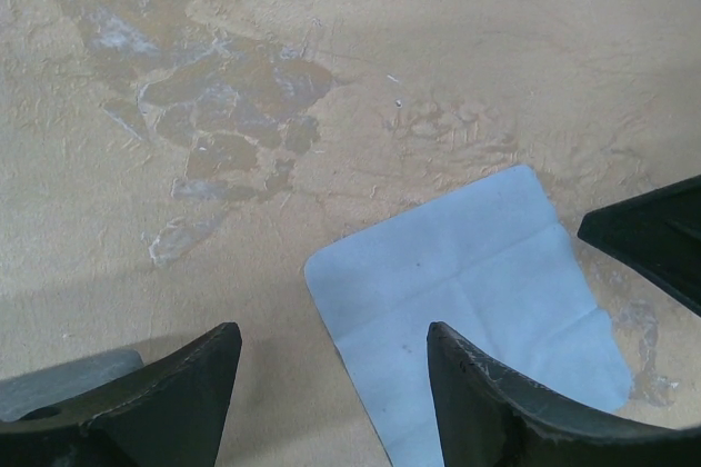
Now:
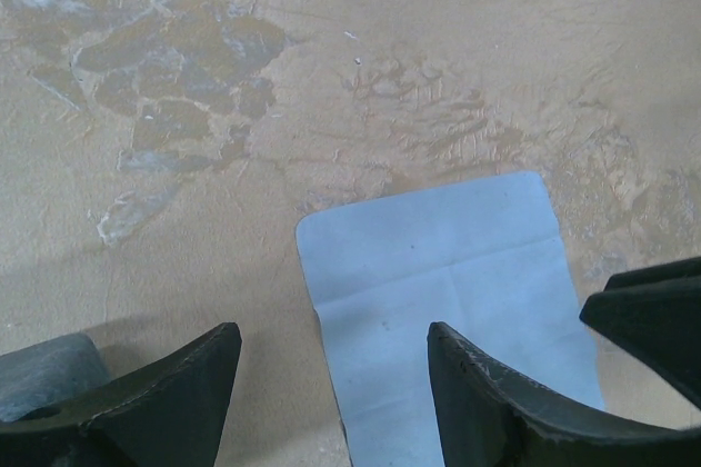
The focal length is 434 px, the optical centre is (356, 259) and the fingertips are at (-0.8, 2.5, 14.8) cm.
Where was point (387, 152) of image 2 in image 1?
[422, 190]
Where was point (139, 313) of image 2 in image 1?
[181, 331]
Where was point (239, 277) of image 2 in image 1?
[275, 303]
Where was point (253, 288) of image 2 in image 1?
[288, 314]
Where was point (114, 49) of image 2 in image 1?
[177, 85]
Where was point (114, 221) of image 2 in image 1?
[165, 244]
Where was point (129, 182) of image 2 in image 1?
[180, 208]
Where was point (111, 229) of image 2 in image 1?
[161, 251]
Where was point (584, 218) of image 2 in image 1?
[613, 263]
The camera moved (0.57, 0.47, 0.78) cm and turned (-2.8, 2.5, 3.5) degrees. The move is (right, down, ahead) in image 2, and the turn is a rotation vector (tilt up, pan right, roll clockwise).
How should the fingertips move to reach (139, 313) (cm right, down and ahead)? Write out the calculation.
Same point in image 1: (181, 331)
Lens distortion: small
Without the rotation = (181, 331) rotated by (2.8, -2.5, -3.5) degrees = (164, 322)
Disparity in x = 164 - 139 = 25 px
Pixels from centre = 164 - 356 = -192 px
Depth = (focal length × move right - pixels from centre × move ahead) / disparity = (434 × 0.57 - (-192) × 0.78) / 25 = (247.38 - (-149.76)) / 25 = 397.14 / 25 = 15.9 cm
Right of the camera = (x - centre x) × depth / focal length = (139 - 356) × 15.9 / 434 = -8.0 cm
Down from the camera = (y - centre y) × depth / focal length = (313 - 259) × 15.9 / 434 = 2.0 cm
From the fingertips = (right, down, depth) - fingertips = (-8.0, 2.0, 15.9) - (-0.8, 2.5, 14.8) = (-7.2, -0.5, 1.1) cm
If I closed now, would that point be between the fingertips? no
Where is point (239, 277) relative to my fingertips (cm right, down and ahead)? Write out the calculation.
Same point in image 1: (275, 303)
Lens distortion: small
Without the rotation = (275, 303) rotated by (2.8, -2.5, -3.5) degrees = (258, 287)
Disparity in x = 258 - 239 = 19 px
Pixels from centre = 258 - 356 = -98 px
Depth = (focal length × move right - pixels from centre × move ahead) / disparity = (434 × 0.57 - (-98) × 0.78) / 19 = (247.38 - (-76.44)) / 19 = 323.82 / 19 = 17.0 cm
Right of the camera = (x - centre x) × depth / focal length = (239 - 356) × 17.0 / 434 = -4.6 cm
Down from the camera = (y - centre y) × depth / focal length = (277 - 259) × 17.0 / 434 = 0.7 cm
From the fingertips = (right, down, depth) - fingertips = (-4.6, 0.7, 17.0) - (-0.8, 2.5, 14.8) = (-3.8, -1.8, 2.2) cm
If I closed now, would that point be between the fingertips? no
